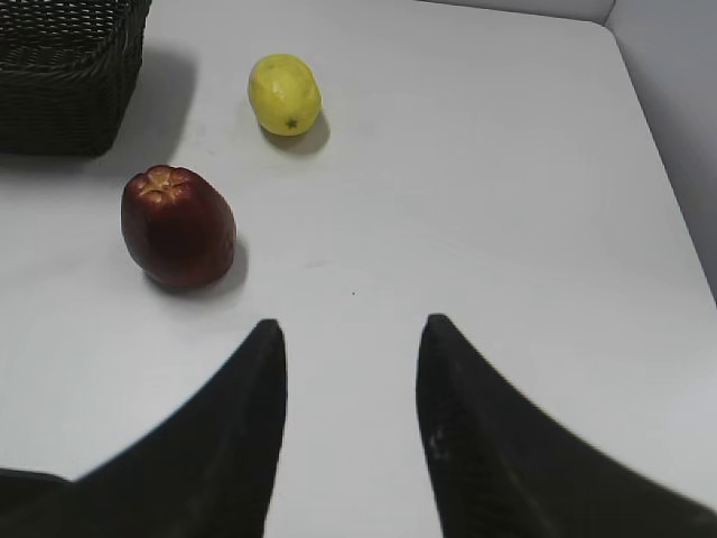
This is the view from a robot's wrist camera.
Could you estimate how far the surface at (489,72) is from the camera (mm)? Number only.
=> 599
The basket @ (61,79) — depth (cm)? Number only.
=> 41.3
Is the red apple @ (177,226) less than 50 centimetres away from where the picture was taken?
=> yes
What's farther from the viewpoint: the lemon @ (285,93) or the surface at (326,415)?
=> lemon @ (285,93)
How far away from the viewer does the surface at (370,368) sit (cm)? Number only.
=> 37.7
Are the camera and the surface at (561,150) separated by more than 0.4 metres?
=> yes
